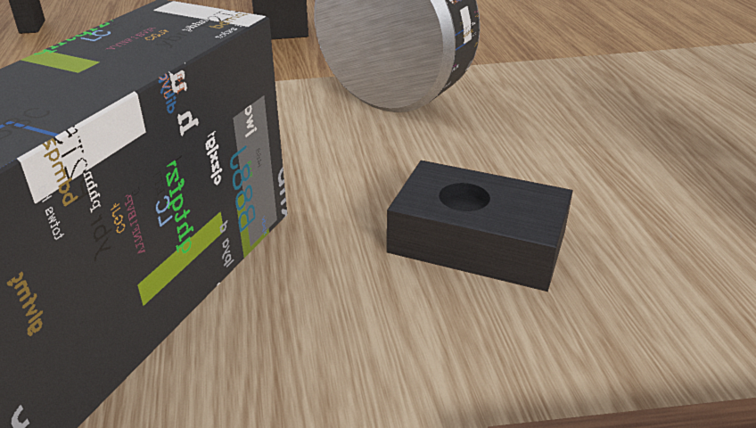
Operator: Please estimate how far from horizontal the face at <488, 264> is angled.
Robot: 90°
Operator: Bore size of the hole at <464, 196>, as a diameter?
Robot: 2.0 cm
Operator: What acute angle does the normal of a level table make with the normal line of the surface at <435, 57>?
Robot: 90°
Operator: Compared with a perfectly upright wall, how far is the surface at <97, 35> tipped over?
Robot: 90°
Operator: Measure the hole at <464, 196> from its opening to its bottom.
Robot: 0.6 cm
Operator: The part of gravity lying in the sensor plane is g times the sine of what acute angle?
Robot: 55°
